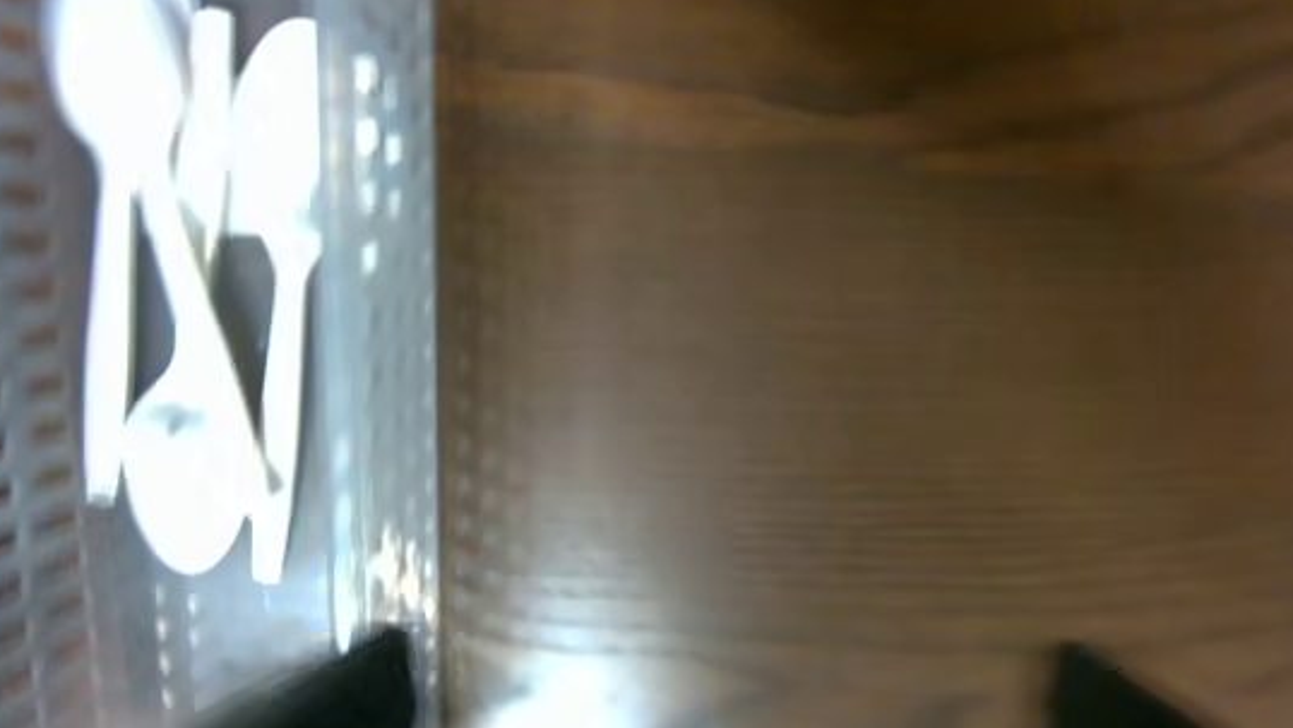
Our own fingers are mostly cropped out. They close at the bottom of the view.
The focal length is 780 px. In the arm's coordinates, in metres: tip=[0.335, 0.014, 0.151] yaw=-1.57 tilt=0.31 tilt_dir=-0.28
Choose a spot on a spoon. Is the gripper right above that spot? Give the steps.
Spoon: pixel (277, 130)
Where the gripper would land: (684, 449)
Error right in the image ≈ -0.119 m
Error up in the image ≈ 0.097 m
Image right, in the arm's axes = (cos(yaw), sin(yaw)) = (cos(-1.57), sin(-1.57)) = (0.001, -1.000)
Image up, in the arm's axes = (-sin(yaw), cos(yaw)) = (1.000, 0.001)
Move = error right × image right + error up × image up = -0.119 × (0.001, -1.000) + 0.097 × (1.000, 0.001) = (0.097, 0.119) m
New position = tip + move = (0.335, 0.014) + (0.097, 0.119) = (0.432, 0.133) m
Length of the move = √(0.097² + 0.119²) = 0.154 m
Lined up (within 0.02 m)? 0.154 ≥ 0.02, so no
